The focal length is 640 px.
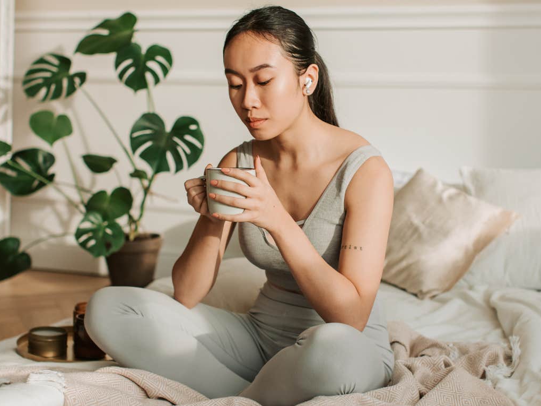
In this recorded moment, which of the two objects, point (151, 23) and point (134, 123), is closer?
point (134, 123)

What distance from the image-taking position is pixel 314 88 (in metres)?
1.29

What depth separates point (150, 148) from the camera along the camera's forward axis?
261 centimetres

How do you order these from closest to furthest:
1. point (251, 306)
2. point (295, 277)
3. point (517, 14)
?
point (295, 277) < point (251, 306) < point (517, 14)

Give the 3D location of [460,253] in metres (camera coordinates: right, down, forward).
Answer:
(0.62, 0.17, 2.07)

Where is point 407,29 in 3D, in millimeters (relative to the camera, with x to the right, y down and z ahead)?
(587, -743, 2727)

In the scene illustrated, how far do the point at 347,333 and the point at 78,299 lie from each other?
197 cm

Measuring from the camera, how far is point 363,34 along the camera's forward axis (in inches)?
110

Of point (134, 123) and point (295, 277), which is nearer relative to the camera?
point (295, 277)

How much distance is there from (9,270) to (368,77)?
5.76 ft

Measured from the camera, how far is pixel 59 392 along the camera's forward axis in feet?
3.36

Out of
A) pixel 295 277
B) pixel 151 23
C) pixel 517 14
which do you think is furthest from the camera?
pixel 151 23

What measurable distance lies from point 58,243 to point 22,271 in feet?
1.86

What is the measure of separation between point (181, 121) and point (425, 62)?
1.07 m

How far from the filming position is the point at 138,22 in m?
3.11

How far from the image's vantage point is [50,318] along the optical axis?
8.04 feet

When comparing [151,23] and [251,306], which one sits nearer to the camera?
[251,306]

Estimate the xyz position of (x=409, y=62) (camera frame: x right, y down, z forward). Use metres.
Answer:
(0.60, -0.61, 2.73)

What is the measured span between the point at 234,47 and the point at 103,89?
216 cm

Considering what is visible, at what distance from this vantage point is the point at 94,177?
10.6 ft

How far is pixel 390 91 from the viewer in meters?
2.77

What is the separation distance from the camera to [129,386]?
1.12 meters

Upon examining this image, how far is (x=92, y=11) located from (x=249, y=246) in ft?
7.55
